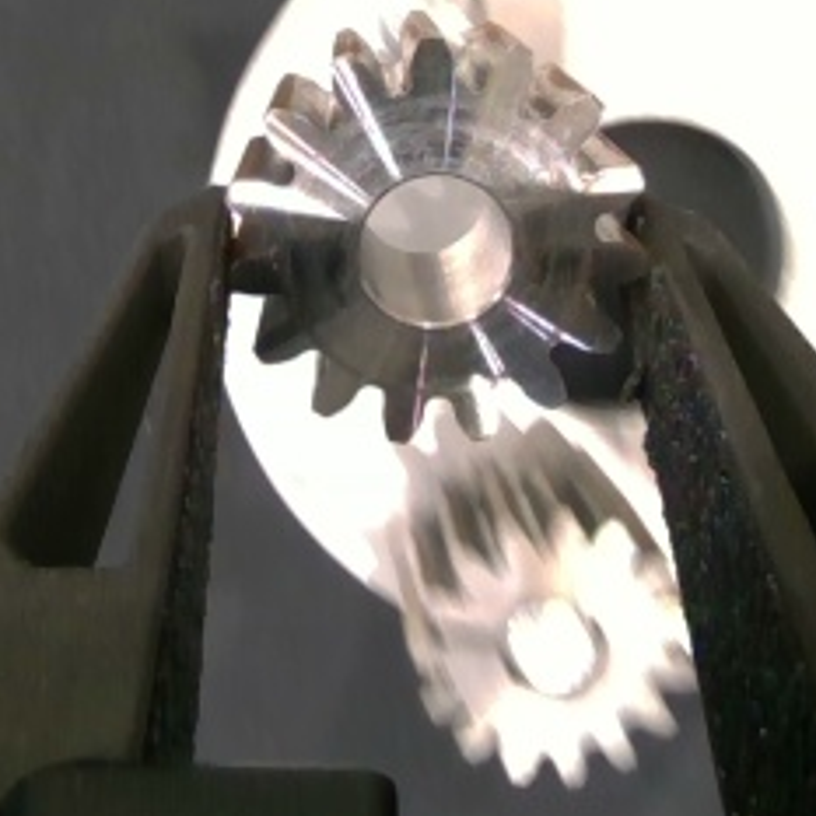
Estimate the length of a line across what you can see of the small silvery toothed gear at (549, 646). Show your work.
Physical size ~ 5.4 cm
Opposite edges: (504, 435), (579, 784)
Size in the image = sqrt((579 - 504)**2 + (784 - 435)**2) = 357 px
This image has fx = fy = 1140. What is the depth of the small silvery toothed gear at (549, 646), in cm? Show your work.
Distance from the camera = focal length * physical size / size in the image = 1140 * 5.4 / 357 = 17.2 cm
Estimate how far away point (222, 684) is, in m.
0.203
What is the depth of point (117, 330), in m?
0.098
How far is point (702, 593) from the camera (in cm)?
9.8
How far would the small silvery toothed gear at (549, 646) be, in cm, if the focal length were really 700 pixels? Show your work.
Distance from the camera = focal length * physical size / size in the image = 700 * 5.4 / 357 = 10.6 cm
